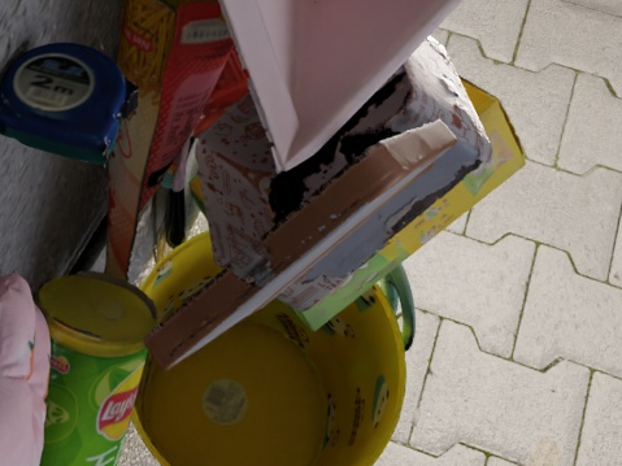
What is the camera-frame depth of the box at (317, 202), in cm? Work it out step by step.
Edges: (437, 42), (157, 366)
Actual size across the line of sight ≈ 25.7 cm
Apparent size = √((437 - 157)² + (366 - 42)²) = 428 px
Focal length ≈ 1190 px
Distance from the camera = focal length × actual size / apparent size = 1190 × 25.7 / 428 = 71.5 cm
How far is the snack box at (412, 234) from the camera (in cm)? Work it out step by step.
Edges: (486, 91), (314, 330)
Actual size across the line of sight ≈ 22.5 cm
Apparent size = √((486 - 314)² + (330 - 91)²) = 294 px
Distance from the camera = focal length × actual size / apparent size = 1190 × 22.5 / 294 = 91.1 cm
